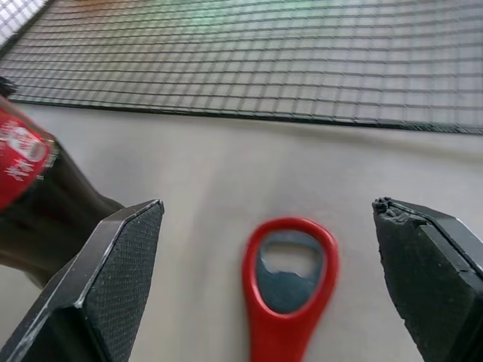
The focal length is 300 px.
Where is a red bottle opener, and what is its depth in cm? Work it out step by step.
Location: (285, 302)
Opposite edges: (244, 289), (333, 289)
Span in pixels = 333 - 244 = 89 px
True span ≈ 4.3 cm
Depth = focal length · true span / span in pixels = 300 · 4.3 / 89 = 14.5 cm
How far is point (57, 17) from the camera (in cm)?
37.1
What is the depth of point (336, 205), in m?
0.162
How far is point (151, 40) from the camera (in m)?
0.292
